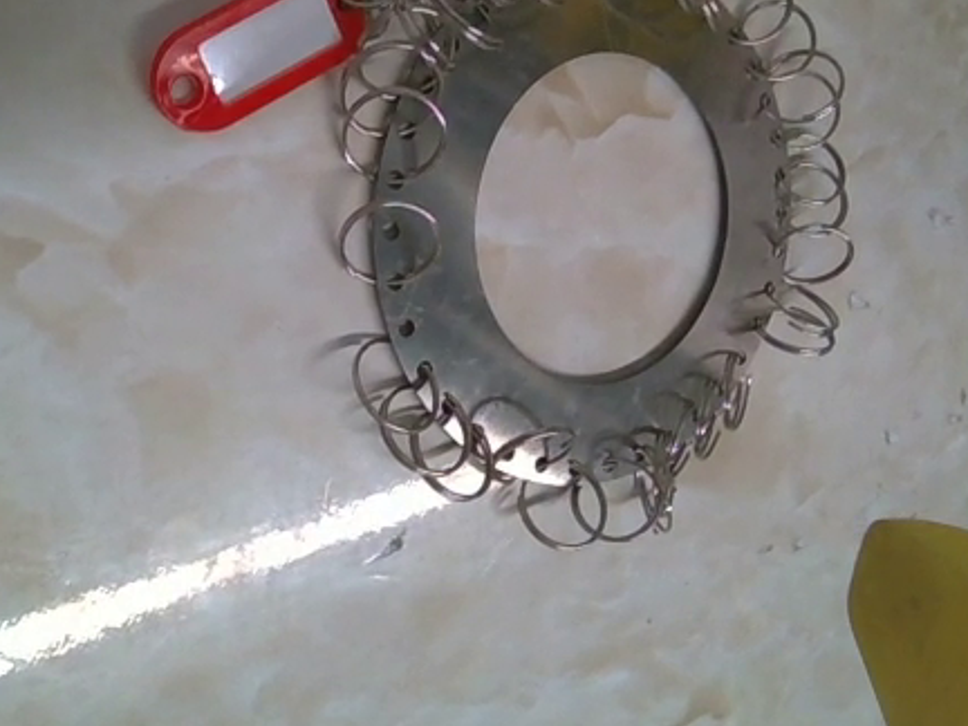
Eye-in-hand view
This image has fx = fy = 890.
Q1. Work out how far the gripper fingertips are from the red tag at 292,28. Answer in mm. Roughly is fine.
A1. about 124 millimeters

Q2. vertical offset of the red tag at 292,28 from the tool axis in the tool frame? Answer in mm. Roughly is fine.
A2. 30 millimeters up

